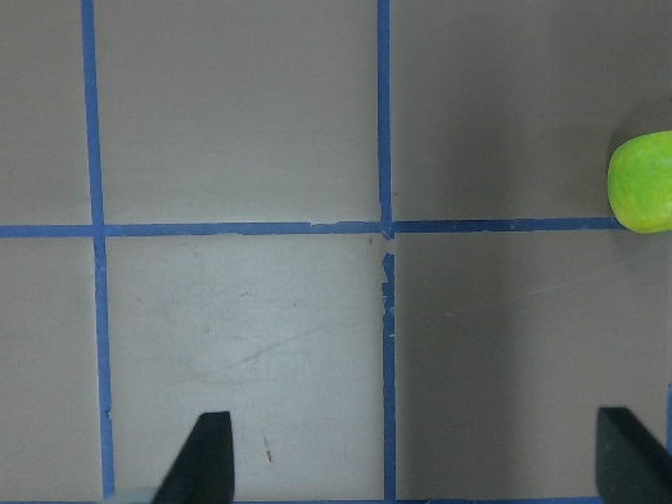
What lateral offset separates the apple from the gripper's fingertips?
Right 0.201 meters.
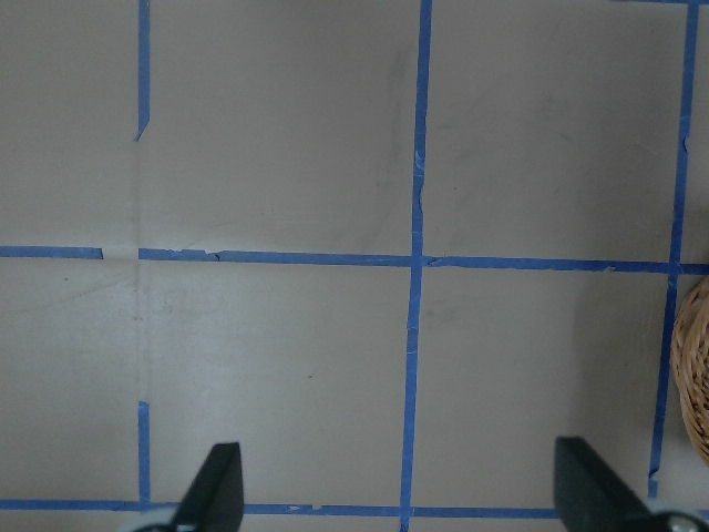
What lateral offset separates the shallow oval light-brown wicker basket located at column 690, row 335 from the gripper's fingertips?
Right 0.259 meters.
